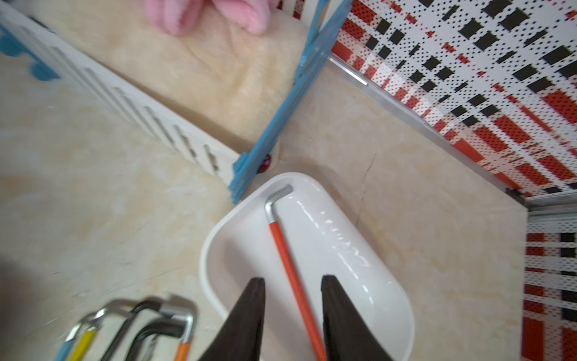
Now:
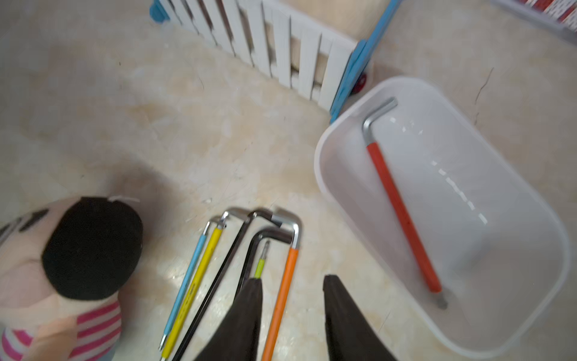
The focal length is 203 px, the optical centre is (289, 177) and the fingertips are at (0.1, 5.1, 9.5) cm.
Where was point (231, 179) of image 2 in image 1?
[117, 265]
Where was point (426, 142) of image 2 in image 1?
[320, 221]
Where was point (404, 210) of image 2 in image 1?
[300, 287]
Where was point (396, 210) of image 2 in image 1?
[293, 288]
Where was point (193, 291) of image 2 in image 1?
out of view
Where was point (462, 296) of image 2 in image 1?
out of view
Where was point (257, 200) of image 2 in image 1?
[147, 287]
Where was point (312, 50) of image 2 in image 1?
[202, 150]
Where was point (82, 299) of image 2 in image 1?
out of view
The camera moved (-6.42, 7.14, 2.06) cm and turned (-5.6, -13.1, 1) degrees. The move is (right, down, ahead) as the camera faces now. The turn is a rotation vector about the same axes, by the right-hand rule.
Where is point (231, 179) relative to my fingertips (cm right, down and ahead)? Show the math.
Match in image 1: (117, 265)
Lens distortion: small, but non-square pixels can throw off triangulation
Depth: about 26.4 cm
Right of the camera = (x - centre x) * depth / focal length = (231 - 289) * 26.4 / 203 = -7.5 cm
Down from the camera = (y - centre y) * depth / focal length = (179 - 177) * 26.4 / 203 = 0.3 cm
From the fingertips = (right, down, depth) - fingertips = (-7.5, 0.3, 26.4) - (0.1, 5.1, 9.5) = (-7.6, -4.8, 16.9) cm
Would the fingertips close on that exact spot? no
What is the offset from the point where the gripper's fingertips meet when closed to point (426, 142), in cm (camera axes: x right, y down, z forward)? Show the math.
Match in image 1: (320, 221)
Lens distortion: small, but non-square pixels can throw off triangulation
Depth: about 26.2 cm
Right of the camera: about 17.7 cm
Down from the camera: about -4.2 cm
From the fingertips = (right, down, depth) - fingertips = (17.7, -4.2, 26.2) - (0.1, 5.1, 9.5) = (17.6, -9.3, 16.7) cm
Would the fingertips close on that exact spot? no
